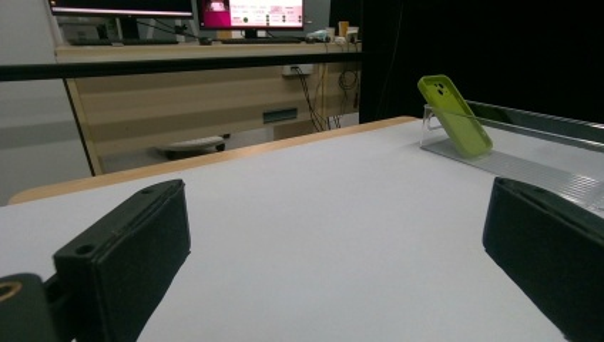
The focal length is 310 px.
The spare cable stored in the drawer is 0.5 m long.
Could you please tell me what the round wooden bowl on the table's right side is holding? It's a clear rectangular holder, not a round wooden bowl.
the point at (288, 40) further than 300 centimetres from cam no
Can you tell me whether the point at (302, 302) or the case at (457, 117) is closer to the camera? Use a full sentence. Comparing the point at (302, 302) and the case at (457, 117), the smaller distance from the camera belongs to the point at (302, 302).
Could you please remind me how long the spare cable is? 0.5 m
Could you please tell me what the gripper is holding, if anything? Nothing; it's empty.
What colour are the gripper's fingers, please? The gripper's fingers are black.
